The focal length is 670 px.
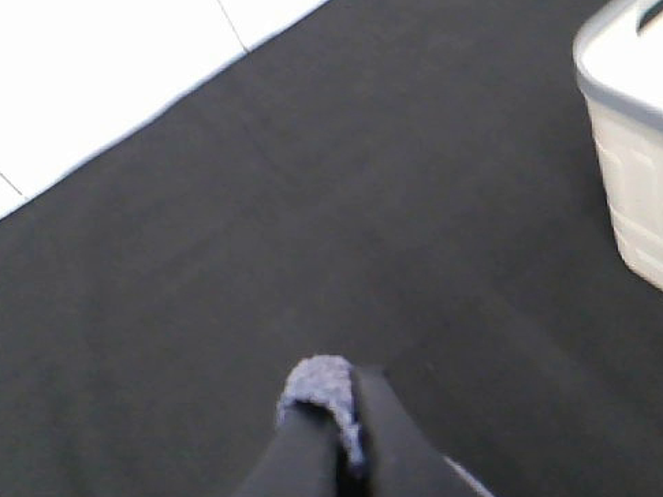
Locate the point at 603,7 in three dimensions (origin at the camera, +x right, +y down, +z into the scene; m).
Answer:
(0.319, -0.283, 0.791)

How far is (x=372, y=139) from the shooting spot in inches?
31.32

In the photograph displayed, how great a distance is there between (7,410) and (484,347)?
0.511 m

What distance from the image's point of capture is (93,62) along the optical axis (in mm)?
945

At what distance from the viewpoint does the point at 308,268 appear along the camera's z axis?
0.707 m

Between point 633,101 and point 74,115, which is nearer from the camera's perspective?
point 633,101

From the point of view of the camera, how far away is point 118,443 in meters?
0.655

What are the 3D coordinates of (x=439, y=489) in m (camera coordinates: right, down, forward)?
(0.013, 0.028, 0.079)

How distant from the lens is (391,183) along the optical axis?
2.428 feet

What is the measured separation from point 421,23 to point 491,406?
558 millimetres

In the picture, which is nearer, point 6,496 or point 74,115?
point 6,496

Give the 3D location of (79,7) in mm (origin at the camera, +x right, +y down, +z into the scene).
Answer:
(-333, -319, 900)

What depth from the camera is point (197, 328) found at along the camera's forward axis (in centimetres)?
71.0

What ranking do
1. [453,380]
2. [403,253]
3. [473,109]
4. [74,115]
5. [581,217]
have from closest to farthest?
[453,380] → [581,217] → [403,253] → [473,109] → [74,115]

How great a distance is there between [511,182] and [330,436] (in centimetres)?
62.2

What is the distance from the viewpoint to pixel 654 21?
497 mm

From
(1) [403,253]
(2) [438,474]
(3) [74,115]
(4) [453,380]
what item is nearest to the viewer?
(2) [438,474]

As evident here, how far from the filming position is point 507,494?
0.499 metres

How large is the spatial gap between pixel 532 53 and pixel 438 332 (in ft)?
1.245

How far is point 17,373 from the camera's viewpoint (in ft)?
2.510

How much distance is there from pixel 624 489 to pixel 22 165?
867 mm

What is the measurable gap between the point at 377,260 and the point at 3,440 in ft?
1.410

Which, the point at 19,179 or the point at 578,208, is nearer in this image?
the point at 578,208
